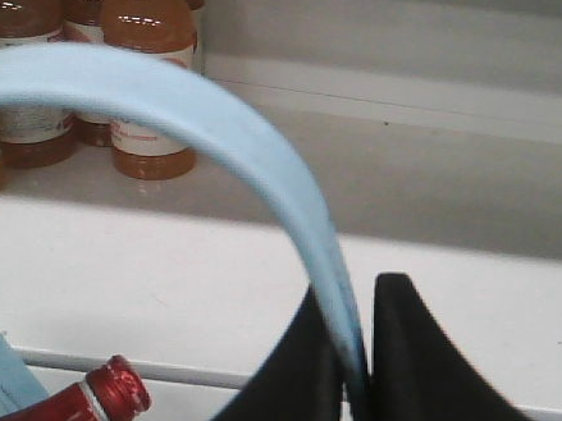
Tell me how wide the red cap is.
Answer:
16mm
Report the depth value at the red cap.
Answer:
221mm
